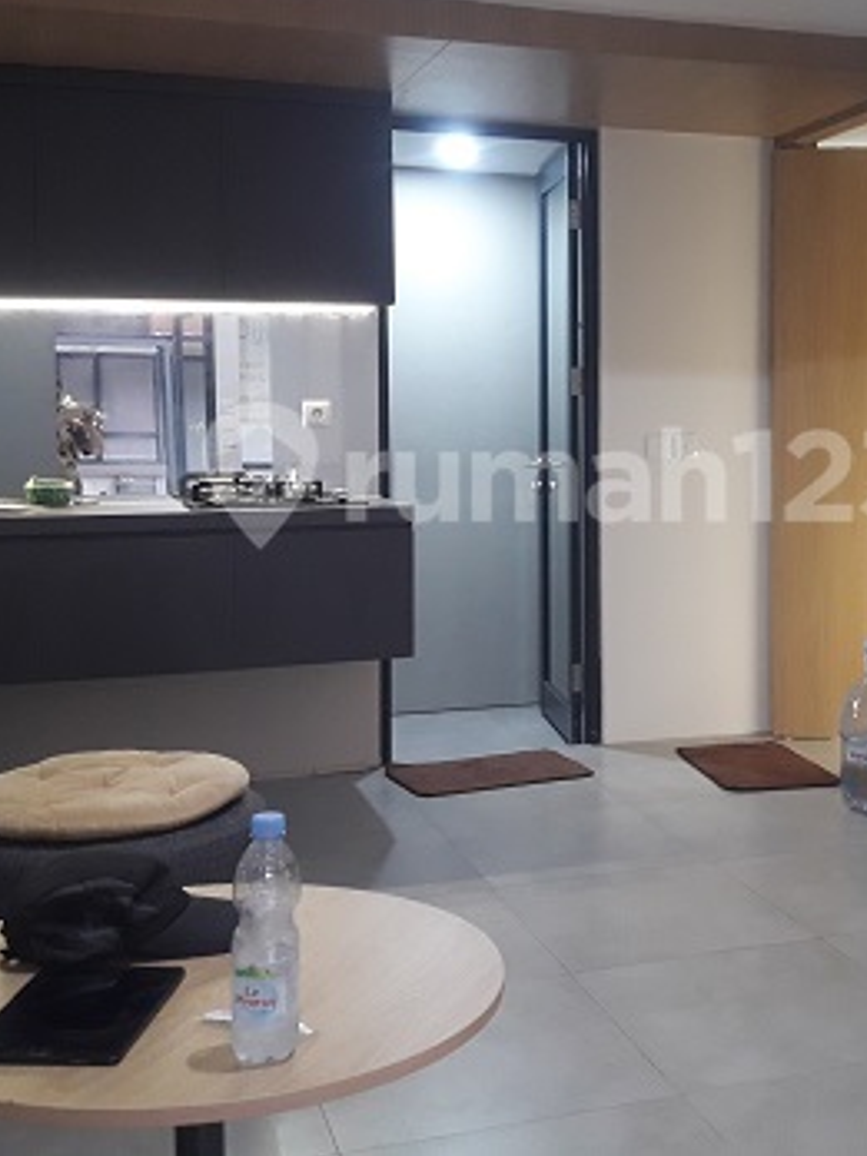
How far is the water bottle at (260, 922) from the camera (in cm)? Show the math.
Opposite edges: (265, 811), (265, 1065)
Physical span ~ 23.7 cm
Apparent span = 1065 - 811 = 254 px
Focal length ~ 1480 px
Depth = focal length * physical span / apparent span = 1480 * 23.7 / 254 = 138.1 cm
